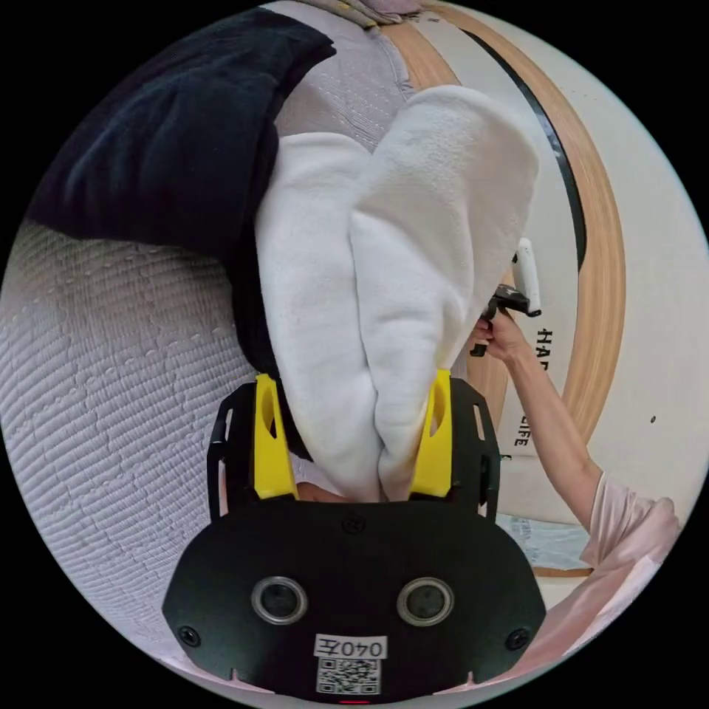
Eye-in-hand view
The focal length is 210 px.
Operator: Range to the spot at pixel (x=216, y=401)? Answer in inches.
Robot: About 4.5 inches.
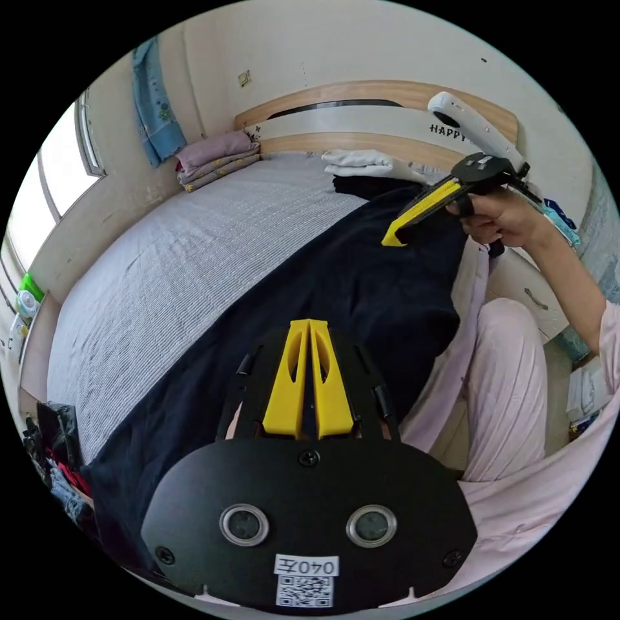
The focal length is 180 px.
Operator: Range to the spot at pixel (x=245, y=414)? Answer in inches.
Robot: About 2.5 inches.
